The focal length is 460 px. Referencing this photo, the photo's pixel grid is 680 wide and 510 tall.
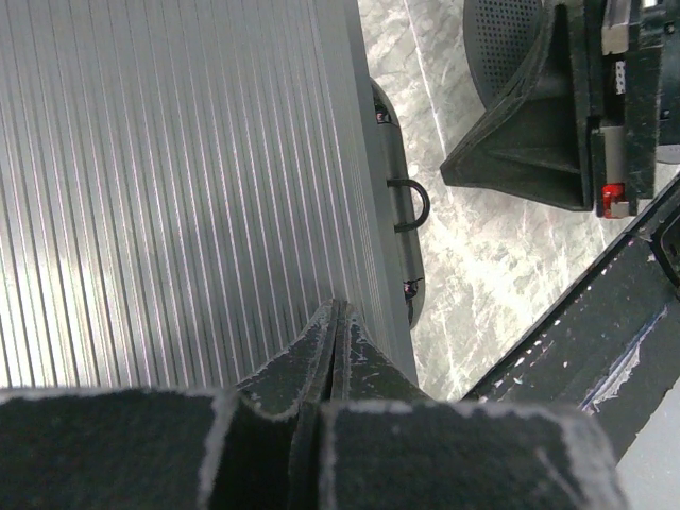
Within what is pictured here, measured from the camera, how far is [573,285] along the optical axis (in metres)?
0.325

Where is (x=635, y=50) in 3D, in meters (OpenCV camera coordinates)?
(0.089, -0.062, 0.133)

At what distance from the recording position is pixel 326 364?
92 millimetres

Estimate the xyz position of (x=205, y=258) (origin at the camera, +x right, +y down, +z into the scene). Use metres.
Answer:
(-0.038, 0.001, 0.133)

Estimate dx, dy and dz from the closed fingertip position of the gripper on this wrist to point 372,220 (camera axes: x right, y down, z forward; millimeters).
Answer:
(10, -30, 2)

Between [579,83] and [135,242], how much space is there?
0.160 metres

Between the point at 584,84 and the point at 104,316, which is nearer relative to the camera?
the point at 104,316

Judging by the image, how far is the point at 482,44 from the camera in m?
0.306

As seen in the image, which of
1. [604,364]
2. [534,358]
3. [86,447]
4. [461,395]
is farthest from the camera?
[604,364]

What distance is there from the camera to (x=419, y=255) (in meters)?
0.259

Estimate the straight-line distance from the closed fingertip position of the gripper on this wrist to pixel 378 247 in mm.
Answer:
25

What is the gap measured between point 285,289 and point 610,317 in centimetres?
29.4

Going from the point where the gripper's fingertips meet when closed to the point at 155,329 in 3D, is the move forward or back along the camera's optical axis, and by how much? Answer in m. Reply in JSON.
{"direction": "back", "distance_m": 0.022}

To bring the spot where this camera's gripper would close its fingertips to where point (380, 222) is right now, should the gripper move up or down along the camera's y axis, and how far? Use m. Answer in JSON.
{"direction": "up", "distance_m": 0.029}

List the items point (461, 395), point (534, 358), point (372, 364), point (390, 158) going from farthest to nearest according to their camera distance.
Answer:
point (534, 358) > point (461, 395) > point (390, 158) > point (372, 364)

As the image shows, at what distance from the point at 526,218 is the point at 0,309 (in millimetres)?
293

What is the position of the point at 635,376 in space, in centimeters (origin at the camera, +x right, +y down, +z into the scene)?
(22.4, 9.2, 33.4)

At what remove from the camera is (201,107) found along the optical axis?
135 mm

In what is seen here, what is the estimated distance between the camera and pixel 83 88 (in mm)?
126

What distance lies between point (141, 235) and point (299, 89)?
0.211 feet

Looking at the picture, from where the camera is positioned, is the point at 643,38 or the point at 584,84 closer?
the point at 643,38

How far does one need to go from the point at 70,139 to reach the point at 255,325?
70 millimetres

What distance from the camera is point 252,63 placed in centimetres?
14.0

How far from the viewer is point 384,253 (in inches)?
6.02

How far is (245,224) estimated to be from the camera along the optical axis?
0.450ft

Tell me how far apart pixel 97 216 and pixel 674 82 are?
18.7 centimetres

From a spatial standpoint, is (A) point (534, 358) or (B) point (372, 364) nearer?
(B) point (372, 364)
